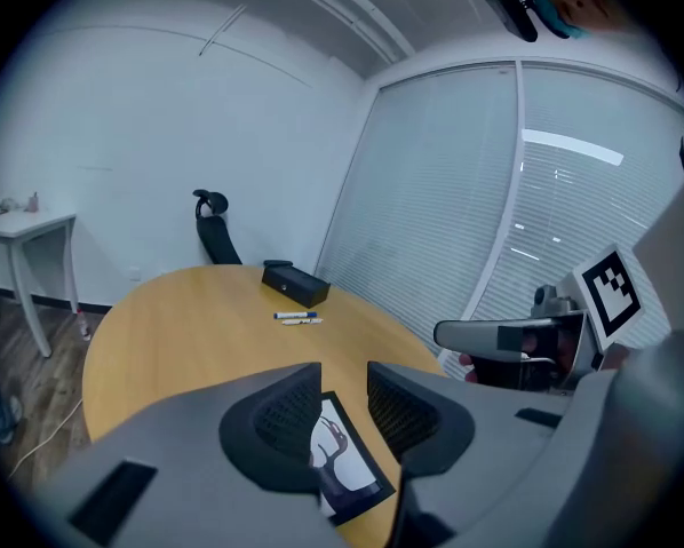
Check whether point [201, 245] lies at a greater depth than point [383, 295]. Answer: yes
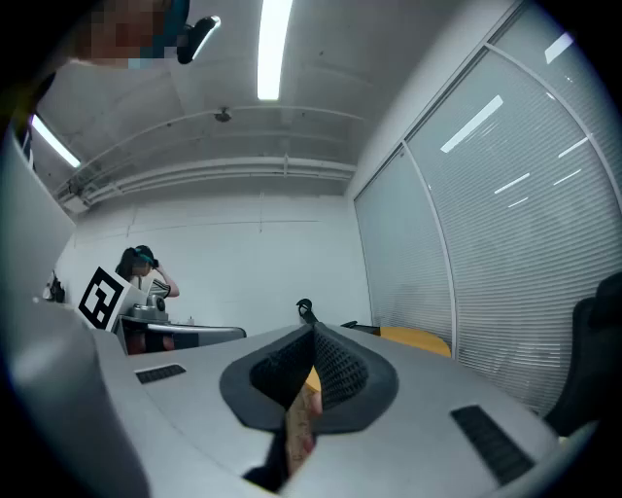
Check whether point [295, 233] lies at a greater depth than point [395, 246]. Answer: yes
